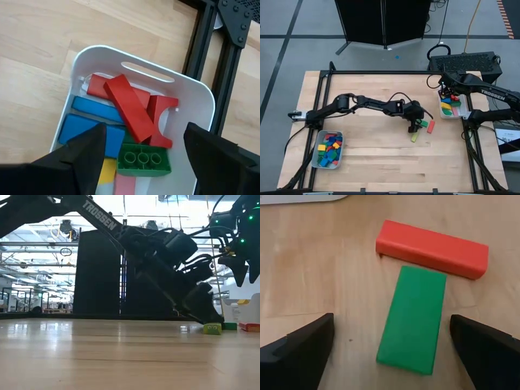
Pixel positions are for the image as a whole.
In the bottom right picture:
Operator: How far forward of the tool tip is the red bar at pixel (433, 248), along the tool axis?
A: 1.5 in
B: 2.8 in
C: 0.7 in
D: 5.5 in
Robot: C: 0.7 in
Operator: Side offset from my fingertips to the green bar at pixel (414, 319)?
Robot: 0.4 in to the right
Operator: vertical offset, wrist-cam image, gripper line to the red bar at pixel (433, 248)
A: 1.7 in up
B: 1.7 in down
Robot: A: 1.7 in up
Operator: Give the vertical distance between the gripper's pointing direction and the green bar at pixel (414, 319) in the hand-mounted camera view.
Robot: 0.4 in up
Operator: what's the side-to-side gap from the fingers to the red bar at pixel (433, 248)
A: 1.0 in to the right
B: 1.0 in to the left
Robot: A: 1.0 in to the right
